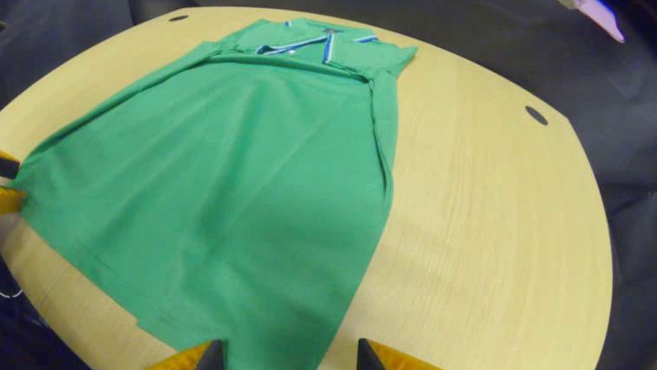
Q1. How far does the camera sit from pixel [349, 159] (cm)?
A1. 23.6 centimetres or so.

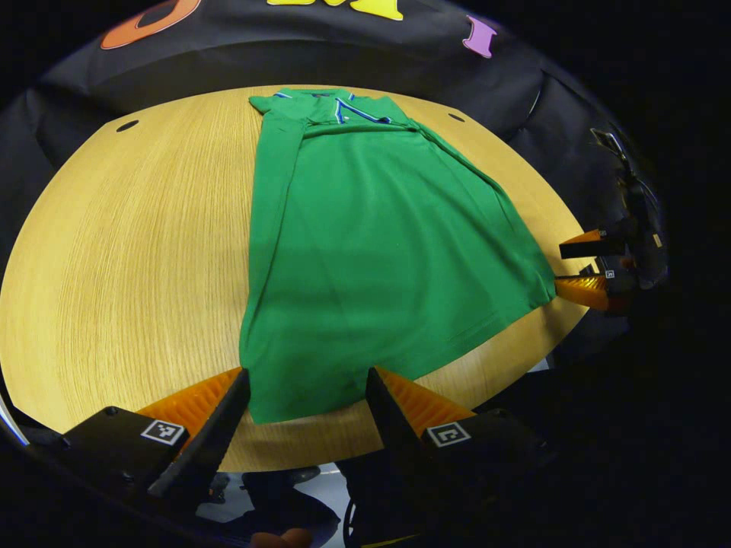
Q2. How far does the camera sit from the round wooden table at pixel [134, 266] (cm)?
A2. 12.6 centimetres or so.

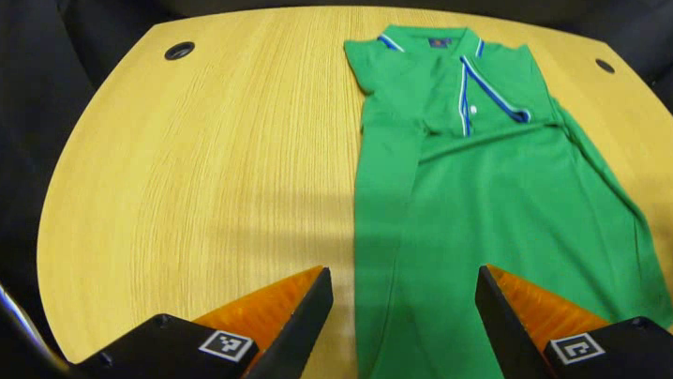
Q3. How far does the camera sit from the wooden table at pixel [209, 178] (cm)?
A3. 26.9 centimetres or so.

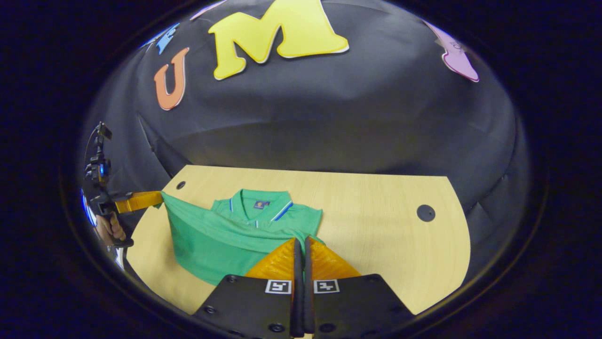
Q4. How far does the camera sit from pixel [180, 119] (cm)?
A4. 40.8 centimetres or so.

